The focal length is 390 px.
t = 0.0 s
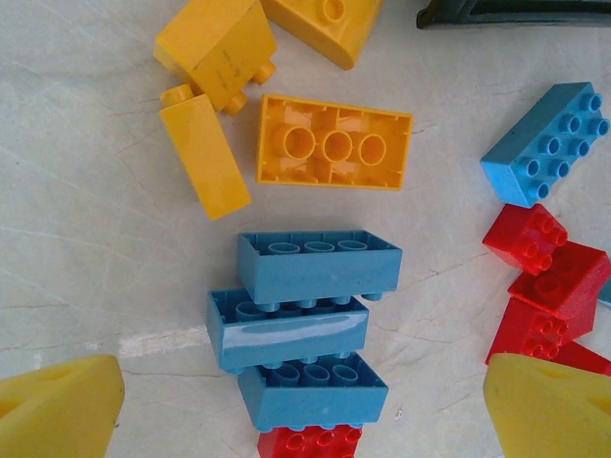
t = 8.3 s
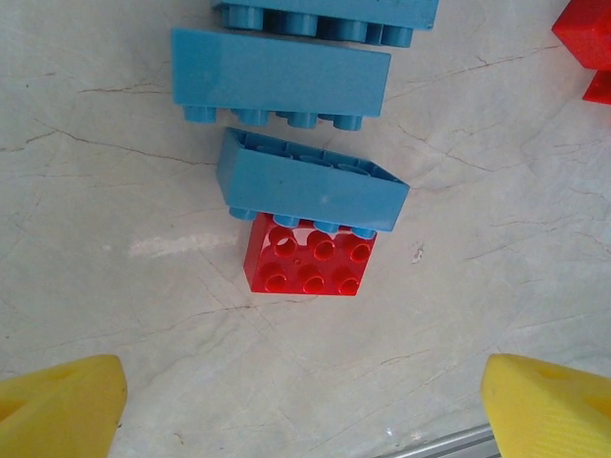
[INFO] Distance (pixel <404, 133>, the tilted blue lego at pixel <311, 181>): 6cm
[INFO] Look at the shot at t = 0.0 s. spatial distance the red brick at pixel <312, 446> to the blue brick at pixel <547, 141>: 19cm
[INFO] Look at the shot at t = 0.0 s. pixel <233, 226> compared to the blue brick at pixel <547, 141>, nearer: pixel <233, 226>
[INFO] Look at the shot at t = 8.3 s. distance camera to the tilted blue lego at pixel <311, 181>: 13cm
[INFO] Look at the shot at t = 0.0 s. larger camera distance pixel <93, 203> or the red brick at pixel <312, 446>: the red brick at pixel <312, 446>
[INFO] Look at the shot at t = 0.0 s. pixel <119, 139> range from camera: 14cm
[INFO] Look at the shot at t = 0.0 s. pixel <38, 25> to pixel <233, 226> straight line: 9cm
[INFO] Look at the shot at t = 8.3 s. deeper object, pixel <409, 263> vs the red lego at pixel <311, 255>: pixel <409, 263>
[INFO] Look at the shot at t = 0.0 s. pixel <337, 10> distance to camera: 14cm
